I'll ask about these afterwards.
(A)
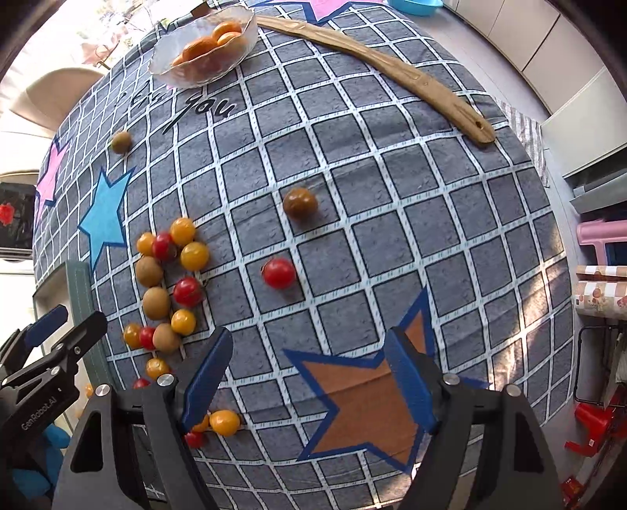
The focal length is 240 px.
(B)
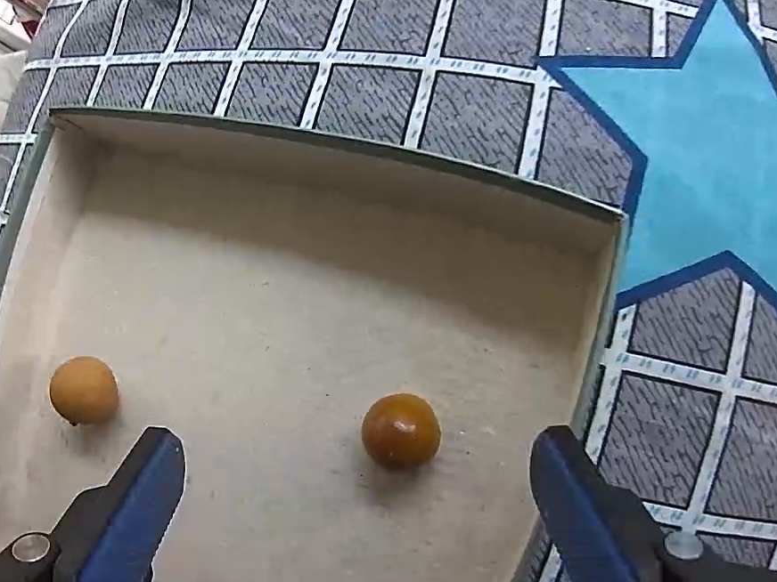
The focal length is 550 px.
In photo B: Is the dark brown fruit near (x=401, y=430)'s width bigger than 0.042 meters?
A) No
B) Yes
A
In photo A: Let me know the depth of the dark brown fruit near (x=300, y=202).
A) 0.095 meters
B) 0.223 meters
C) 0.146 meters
C
